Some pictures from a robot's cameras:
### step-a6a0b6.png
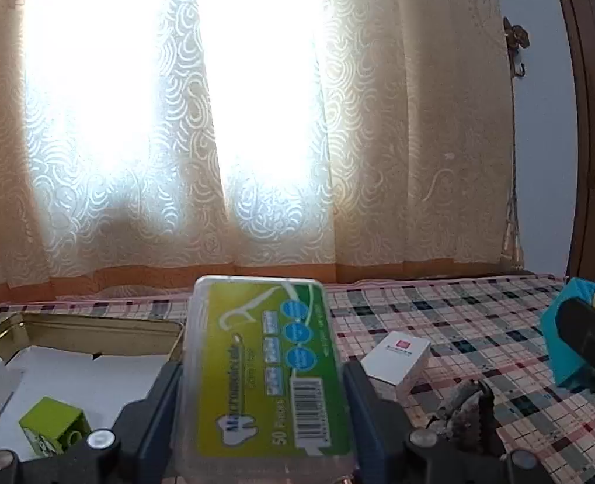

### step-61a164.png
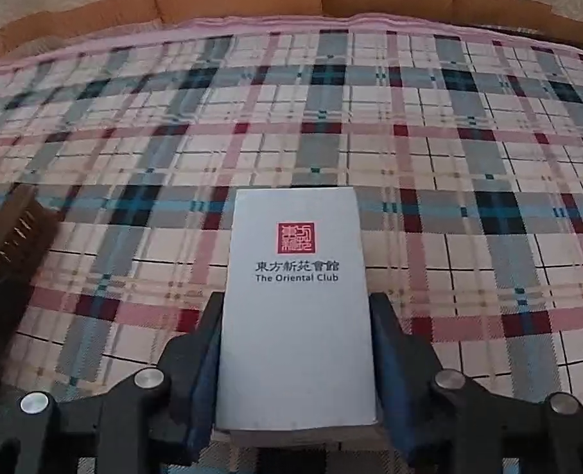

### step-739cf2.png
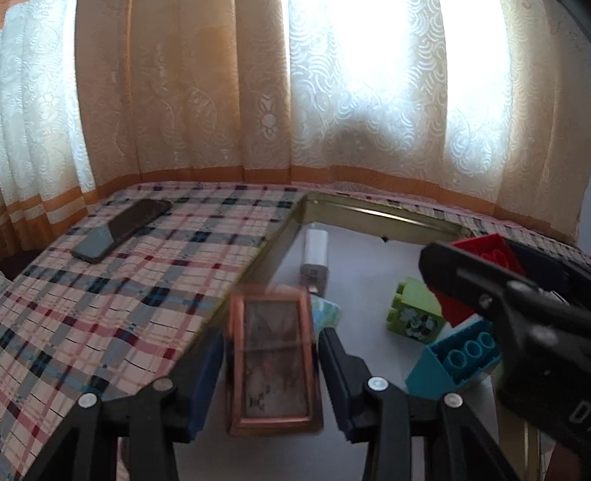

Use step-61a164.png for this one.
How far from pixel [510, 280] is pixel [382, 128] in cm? 10.0 centimetres
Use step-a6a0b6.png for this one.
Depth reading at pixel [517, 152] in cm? 58.5 centimetres
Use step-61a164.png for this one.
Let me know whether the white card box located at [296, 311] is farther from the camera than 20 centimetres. Nope
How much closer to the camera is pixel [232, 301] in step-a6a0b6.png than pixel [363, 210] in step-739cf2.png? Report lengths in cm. 15.7 centimetres
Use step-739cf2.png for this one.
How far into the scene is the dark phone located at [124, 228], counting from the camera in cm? 29.8 centimetres
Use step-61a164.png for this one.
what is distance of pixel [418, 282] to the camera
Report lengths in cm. 14.1 centimetres
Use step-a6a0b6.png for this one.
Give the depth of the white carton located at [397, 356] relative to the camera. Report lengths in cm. 27.7 centimetres
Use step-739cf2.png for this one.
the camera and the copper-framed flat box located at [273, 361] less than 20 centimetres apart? Yep
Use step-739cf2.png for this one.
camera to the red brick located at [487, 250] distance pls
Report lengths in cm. 10.9 centimetres
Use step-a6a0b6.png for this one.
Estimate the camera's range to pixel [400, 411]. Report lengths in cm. 8.7 centimetres
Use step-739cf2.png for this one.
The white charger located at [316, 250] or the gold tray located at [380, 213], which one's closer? The white charger
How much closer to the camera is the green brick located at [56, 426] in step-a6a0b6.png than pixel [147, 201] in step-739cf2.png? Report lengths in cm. 21.9 centimetres
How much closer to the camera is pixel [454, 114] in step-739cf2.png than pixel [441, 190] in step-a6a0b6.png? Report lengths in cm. 16.2 centimetres
